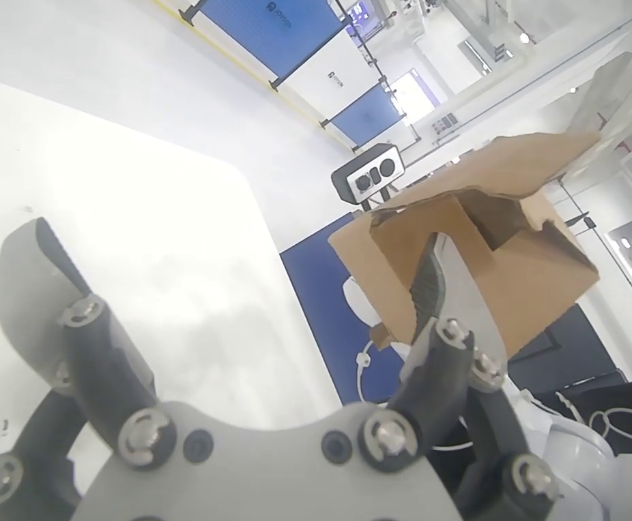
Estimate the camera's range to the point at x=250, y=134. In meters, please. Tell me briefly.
The point at x=250, y=134 has a depth from the camera of 2.707 m.

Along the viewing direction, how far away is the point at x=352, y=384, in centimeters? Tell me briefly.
The point at x=352, y=384 lies at roughly 74.6 cm from the camera.

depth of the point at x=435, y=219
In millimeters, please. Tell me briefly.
Along the camera's viewing axis, the point at x=435, y=219 is 153 mm out.

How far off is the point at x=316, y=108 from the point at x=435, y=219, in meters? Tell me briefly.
The distance from the point at x=435, y=219 to the point at x=316, y=108 is 4.798 m.

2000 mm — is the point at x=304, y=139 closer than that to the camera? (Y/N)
N

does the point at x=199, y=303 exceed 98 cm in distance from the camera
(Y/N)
N

